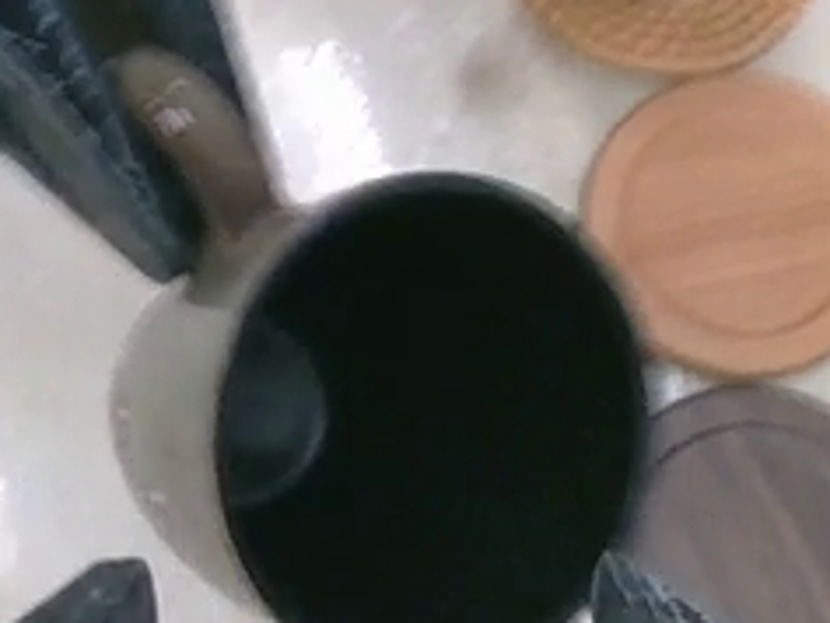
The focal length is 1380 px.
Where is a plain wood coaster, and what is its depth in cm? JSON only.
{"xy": [740, 201], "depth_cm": 39.2}
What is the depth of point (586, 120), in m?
0.404
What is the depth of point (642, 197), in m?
0.393
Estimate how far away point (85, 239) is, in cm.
40.3
